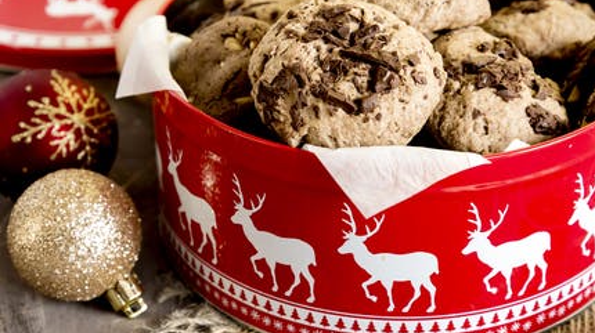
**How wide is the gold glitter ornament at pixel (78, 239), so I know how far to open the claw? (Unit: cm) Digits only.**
5.4

